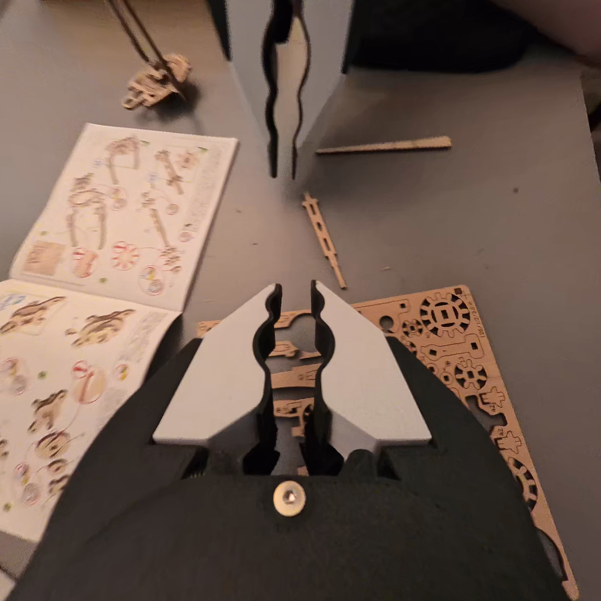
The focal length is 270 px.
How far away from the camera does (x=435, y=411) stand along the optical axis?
0.07m

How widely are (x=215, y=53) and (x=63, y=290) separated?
0.844 feet

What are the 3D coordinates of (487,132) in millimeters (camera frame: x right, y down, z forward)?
(147, -131, 220)

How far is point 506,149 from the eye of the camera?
0.702 feet

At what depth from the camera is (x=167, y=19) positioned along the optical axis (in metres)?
0.29

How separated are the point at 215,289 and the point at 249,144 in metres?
0.13

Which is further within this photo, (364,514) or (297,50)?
(297,50)

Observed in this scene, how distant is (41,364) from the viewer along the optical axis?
166 mm

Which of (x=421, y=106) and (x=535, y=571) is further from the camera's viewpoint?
(x=421, y=106)

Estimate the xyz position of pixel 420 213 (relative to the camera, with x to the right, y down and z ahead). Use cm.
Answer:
(8.7, -6.3, 20.2)

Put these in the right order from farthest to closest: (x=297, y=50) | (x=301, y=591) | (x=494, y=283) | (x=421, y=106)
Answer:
1. (x=297, y=50)
2. (x=421, y=106)
3. (x=494, y=283)
4. (x=301, y=591)

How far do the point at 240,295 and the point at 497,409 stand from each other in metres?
0.17

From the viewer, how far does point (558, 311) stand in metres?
0.17

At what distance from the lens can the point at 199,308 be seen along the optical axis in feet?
0.62

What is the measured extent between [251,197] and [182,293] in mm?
91

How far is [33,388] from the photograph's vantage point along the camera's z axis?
16.3cm

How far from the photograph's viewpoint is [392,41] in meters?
0.23

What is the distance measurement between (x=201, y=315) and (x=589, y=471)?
24.4 centimetres

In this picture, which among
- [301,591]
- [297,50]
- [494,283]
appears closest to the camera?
[301,591]

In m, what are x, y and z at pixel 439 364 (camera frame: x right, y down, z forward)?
(0.084, 0.040, 0.165)

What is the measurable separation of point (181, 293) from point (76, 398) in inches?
3.42

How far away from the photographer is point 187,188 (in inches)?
8.69
